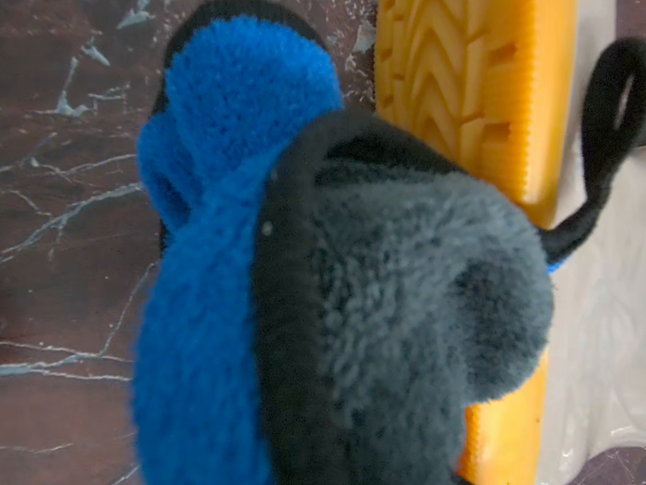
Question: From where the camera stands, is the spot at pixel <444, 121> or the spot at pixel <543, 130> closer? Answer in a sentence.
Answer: The spot at pixel <543, 130> is closer.

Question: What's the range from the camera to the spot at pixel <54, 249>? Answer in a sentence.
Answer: It's about 148 millimetres away.

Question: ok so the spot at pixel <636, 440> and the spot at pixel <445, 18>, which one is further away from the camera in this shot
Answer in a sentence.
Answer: The spot at pixel <636, 440> is more distant.

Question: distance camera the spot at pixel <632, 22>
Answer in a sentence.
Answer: It's roughly 184 millimetres from the lens.

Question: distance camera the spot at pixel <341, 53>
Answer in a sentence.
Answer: It's roughly 160 millimetres from the lens.

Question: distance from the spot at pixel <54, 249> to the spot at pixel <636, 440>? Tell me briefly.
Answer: Just about 302 millimetres.

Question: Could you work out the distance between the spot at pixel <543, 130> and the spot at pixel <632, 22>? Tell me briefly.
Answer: Approximately 158 millimetres.

